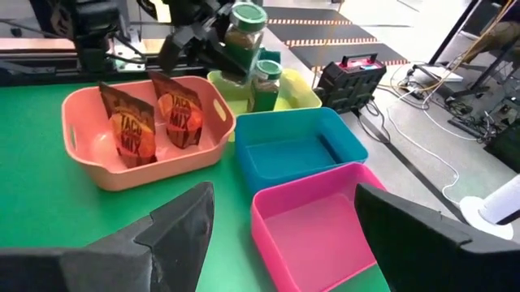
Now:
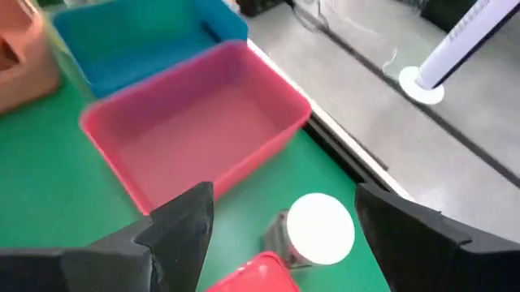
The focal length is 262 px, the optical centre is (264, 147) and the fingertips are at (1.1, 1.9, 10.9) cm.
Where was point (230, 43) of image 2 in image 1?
[355, 162]
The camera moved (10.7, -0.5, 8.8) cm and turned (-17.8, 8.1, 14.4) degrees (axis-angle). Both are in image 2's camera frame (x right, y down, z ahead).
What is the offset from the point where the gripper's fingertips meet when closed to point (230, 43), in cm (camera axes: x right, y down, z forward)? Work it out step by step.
In image 1: (355, 162)
Lens distortion: small
Corrected for the turn = (355, 162) rotated by (17.8, -8.1, -14.4) degrees = (309, 62)
Shift in x = 309 - 230 = 79 px
Pixels from centre = 309 - 264 = 45 px
Depth = (focal length * move right - pixels from centre * move ahead) / shift = (262 * 10.7 - 45 * 8.8) / 79 = (2803.4 - 396) / 79 = 2407.4 / 79 = 30.5 cm
Right of the camera = (x - centre x) * depth / focal length = (230 - 264) * 30.5 / 262 = -4.0 cm
Down from the camera = (y - centre y) * depth / focal length = (43 - 147) * 30.5 / 262 = -12.1 cm
Offset = (right, down, depth) - fingertips = (-4.0, -12.1, 30.5) - (1.1, 1.9, 10.9) = (-5.1, -14.0, 19.6) cm
Would the fingertips close on that exact spot? no
